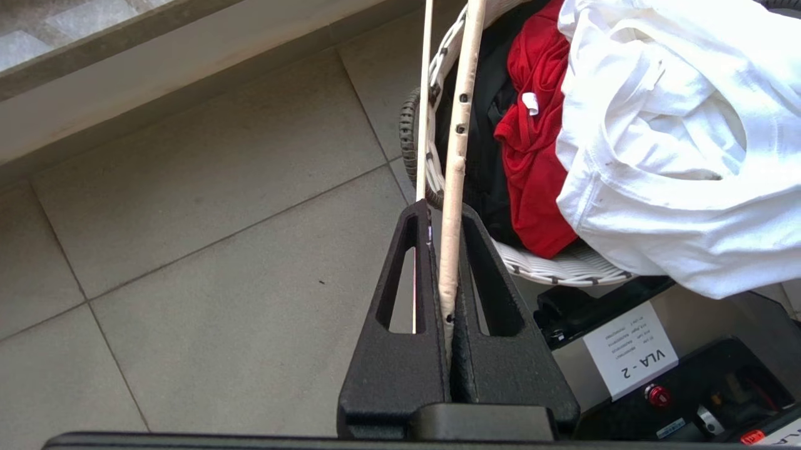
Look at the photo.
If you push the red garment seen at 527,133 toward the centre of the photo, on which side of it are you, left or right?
right
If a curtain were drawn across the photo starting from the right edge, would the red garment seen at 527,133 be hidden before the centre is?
yes
